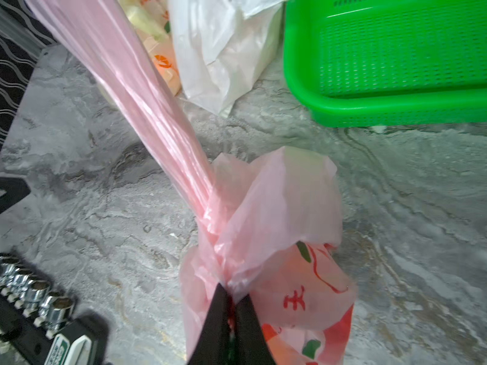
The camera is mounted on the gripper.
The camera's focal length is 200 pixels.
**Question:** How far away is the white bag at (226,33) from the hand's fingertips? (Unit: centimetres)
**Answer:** 28.0 centimetres

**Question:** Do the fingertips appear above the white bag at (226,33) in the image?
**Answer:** no

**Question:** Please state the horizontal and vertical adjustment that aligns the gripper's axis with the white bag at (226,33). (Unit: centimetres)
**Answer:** 1.1 centimetres to the left; 12.6 centimetres up

